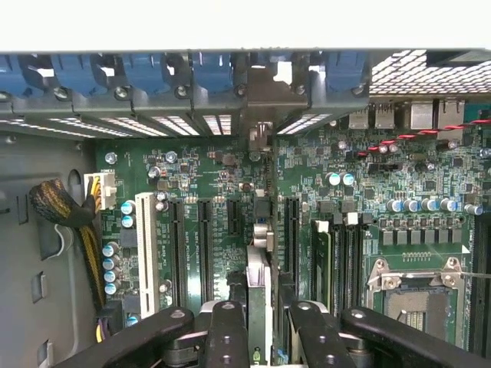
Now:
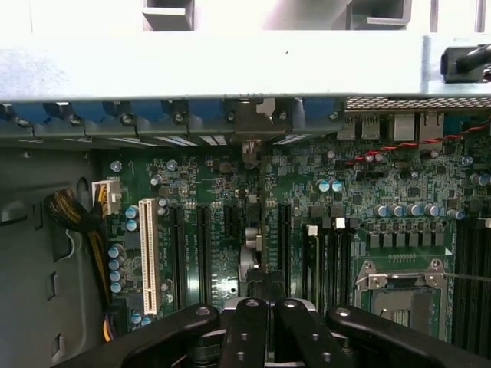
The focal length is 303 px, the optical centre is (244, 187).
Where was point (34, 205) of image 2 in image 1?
[18, 197]
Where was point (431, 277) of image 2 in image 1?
[448, 277]
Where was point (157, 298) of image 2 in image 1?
[155, 300]
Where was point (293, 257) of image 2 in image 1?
[301, 255]
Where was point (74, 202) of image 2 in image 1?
[64, 193]
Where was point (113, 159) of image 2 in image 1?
[107, 151]
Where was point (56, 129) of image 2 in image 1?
[39, 105]
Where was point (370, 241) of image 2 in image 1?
[383, 239]
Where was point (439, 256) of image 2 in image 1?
[456, 254]
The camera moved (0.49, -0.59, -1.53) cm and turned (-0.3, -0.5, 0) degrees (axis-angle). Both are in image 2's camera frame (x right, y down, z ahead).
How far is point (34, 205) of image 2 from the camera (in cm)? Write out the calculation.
In image 1: (18, 197)
Lens distortion: small
Corrected for the turn = (18, 197) rotated by (0.3, 0.5, 0) degrees = (22, 195)
Parallax in x = 22 - 34 = -12 px
Pixels from centre = 22 - 244 = -222 px
Depth = (focal length × move right - pixels from centre × move ahead) / parallax = (303 × 0.49 - (-222) × (-1.53)) / (-12) = (148.47 - 339.66) / (-12) = -191.19 / (-12) = 15.9 cm
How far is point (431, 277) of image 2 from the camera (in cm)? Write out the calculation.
In image 1: (448, 277)
Lens distortion: small
Corrected for the turn = (448, 277) rotated by (0.3, 0.5, 0) degrees = (452, 276)
Parallax in x = 452 - 431 = 21 px
Pixels from centre = 452 - 244 = 208 px
Depth = (focal length × move right - pixels from centre × move ahead) / parallax = (303 × 0.49 - 208 × (-1.53)) / 21 = (148.47 - (-318.24)) / 21 = 466.71 / 21 = 22.2 cm
